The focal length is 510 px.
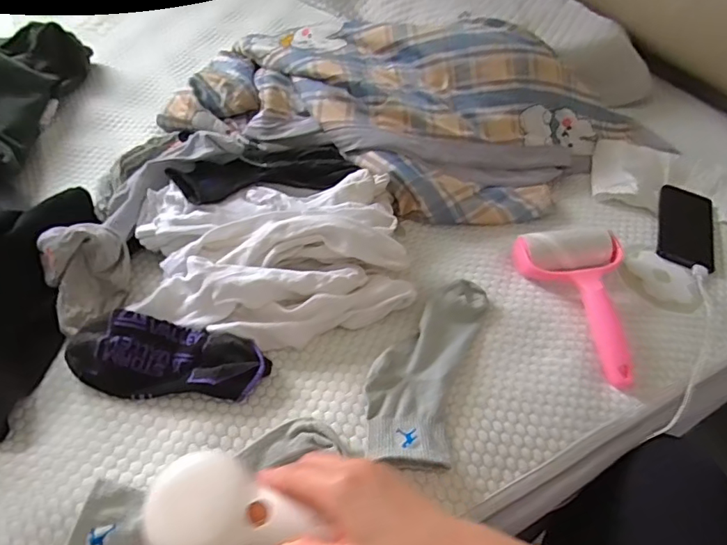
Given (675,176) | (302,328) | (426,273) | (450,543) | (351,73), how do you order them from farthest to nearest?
(675,176)
(351,73)
(426,273)
(302,328)
(450,543)

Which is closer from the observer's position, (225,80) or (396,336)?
(396,336)

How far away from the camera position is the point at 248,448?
1.449 feet

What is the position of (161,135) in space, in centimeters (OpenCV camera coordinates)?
(-30.0, -20.3, 75.0)

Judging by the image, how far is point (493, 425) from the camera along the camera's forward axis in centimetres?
47.2

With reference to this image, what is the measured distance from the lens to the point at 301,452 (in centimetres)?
42.8

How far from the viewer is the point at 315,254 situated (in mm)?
547

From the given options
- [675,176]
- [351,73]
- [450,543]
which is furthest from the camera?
[675,176]

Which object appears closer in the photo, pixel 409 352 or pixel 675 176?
pixel 409 352

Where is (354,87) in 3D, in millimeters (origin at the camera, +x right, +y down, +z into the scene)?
(-13, -252, 688)

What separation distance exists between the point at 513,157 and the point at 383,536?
540mm

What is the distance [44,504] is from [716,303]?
707mm

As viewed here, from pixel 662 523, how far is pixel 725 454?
0.63 m

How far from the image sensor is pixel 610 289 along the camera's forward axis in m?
0.59

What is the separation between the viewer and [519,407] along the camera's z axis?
486 mm

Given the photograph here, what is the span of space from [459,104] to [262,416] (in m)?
0.50

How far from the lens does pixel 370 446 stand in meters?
0.44

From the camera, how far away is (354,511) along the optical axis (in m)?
0.31

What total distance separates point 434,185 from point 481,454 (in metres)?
0.33

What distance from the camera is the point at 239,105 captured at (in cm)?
75.7

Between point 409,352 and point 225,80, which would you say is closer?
point 409,352

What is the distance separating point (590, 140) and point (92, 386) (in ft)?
2.40

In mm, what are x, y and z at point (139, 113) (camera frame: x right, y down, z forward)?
(-352, -249, 794)
